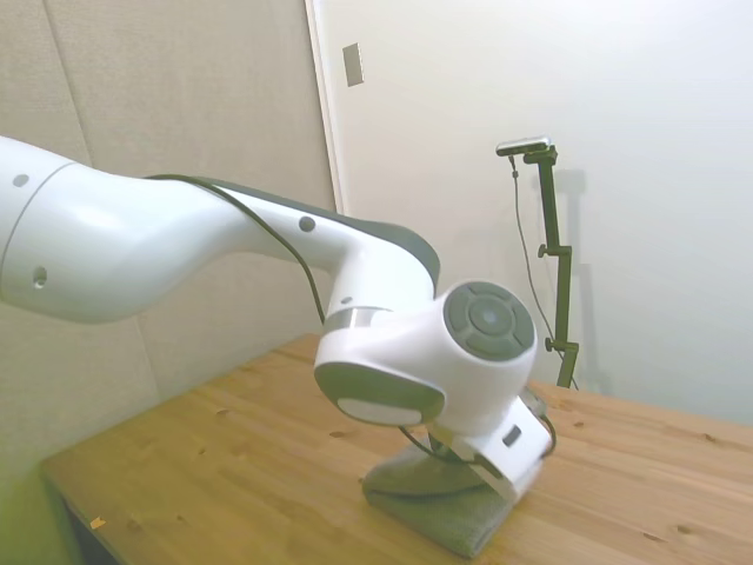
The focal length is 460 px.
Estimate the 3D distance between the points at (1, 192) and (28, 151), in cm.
4.3
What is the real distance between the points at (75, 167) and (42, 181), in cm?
3.0
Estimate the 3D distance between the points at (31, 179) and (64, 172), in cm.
2.0
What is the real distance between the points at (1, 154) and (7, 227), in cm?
5.2
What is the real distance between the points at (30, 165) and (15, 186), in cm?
2.0
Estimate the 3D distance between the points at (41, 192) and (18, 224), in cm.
2.4
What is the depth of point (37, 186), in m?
0.290
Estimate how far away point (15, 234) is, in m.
0.280
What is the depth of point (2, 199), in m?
0.280
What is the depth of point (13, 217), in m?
0.280
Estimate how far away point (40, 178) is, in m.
0.294
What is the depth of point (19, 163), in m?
0.294
